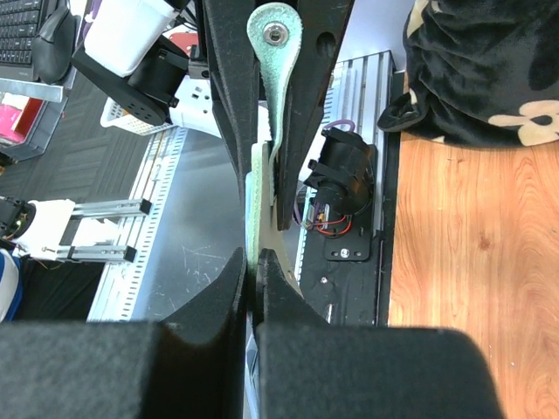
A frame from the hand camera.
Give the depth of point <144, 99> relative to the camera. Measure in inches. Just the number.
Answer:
17.4
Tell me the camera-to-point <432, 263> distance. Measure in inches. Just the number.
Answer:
19.9
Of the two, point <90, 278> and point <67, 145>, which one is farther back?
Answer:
point <67, 145>
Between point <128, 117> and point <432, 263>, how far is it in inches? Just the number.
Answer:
28.4
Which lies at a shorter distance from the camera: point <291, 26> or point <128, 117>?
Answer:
point <291, 26>
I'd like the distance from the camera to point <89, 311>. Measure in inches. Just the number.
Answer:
31.8
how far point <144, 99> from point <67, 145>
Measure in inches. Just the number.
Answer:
116.8
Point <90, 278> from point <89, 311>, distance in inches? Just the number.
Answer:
3.2
